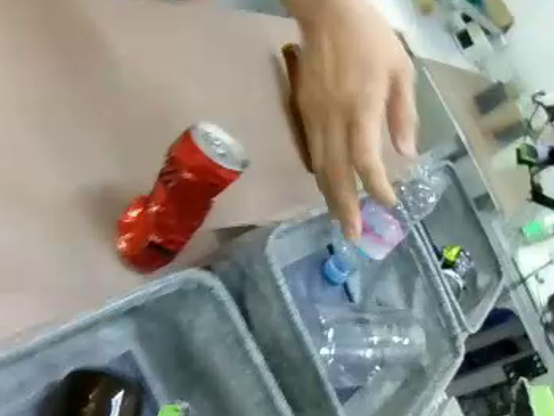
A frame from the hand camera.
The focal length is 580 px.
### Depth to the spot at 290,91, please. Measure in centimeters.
about 79.8 cm

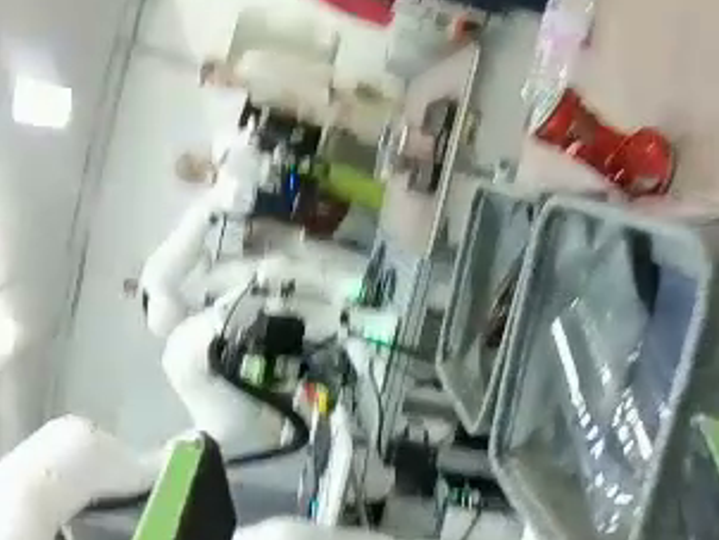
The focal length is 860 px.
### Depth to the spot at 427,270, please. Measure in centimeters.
about 242.1 cm

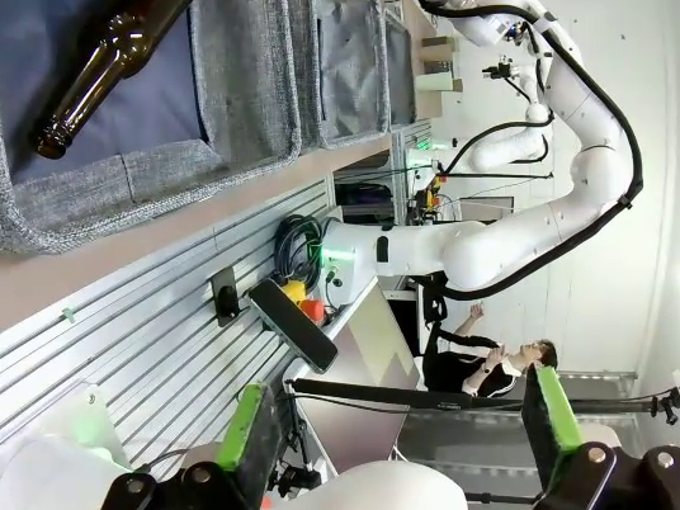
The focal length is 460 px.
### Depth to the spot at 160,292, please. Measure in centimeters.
about 56.6 cm

